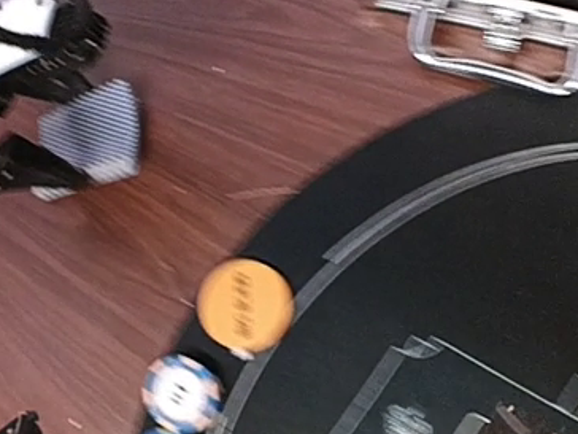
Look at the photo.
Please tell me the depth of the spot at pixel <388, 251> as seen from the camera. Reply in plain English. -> Maybe 0.27 m.
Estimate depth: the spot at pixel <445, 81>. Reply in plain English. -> Maybe 0.30 m.
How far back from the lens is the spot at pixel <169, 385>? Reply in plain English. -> I'd estimate 0.27 m.
